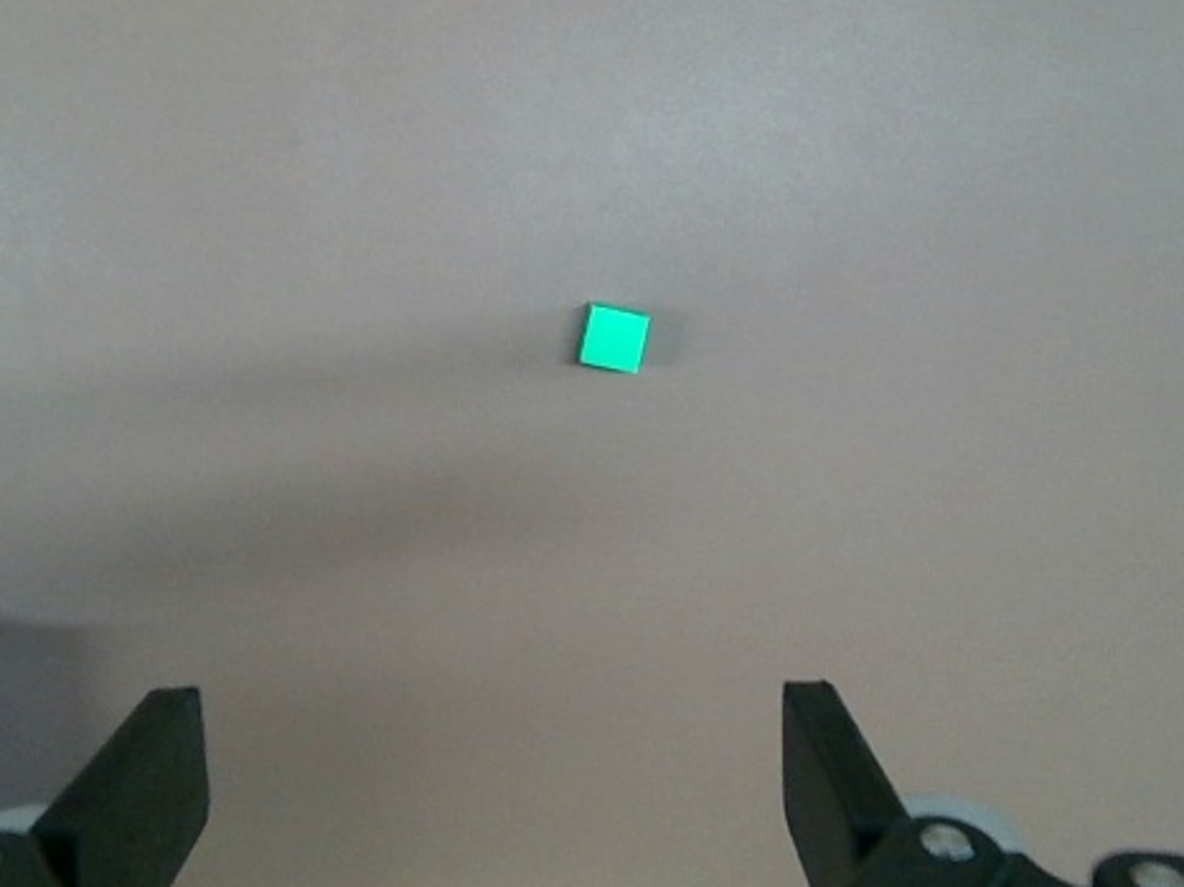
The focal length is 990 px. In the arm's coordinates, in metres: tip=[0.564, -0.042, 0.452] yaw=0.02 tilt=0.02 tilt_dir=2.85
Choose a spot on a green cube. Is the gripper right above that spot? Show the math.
Green cube: at (616, 339)
Spot straight below the gripper: (548, 354)
Error right in the image: about 0.041 m
Error up in the image: about 0.012 m
Image right, in the arm's axes = (cos(yaw), sin(yaw)) = (cos(0.02), sin(0.02)) = (1.000, 0.020)
Image up, in the arm's axes = (-sin(yaw), cos(yaw)) = (-0.020, 1.000)
Move = error right * image right + error up * image up = 0.041 * (1.000, 0.020) + 0.012 * (-0.020, 1.000) = (0.041, 0.013) m
Goal = tip + move = (0.564, -0.042) + (0.041, 0.013) = (0.605, -0.029) m
Distance to move = sqrt(0.041^2 + 0.013^2) = 0.043 m
Lined up (within 0.02 m)? 0.043 >= 0.02, so no
